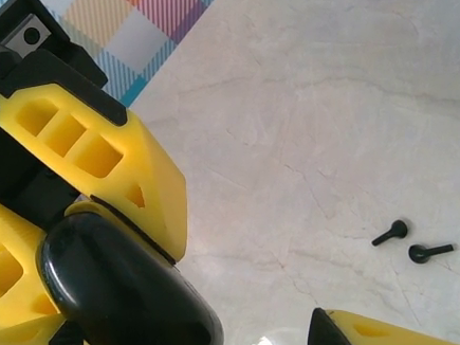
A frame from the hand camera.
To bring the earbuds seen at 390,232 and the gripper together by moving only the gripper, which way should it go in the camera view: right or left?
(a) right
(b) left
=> a
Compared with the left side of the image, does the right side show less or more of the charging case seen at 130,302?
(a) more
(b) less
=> b
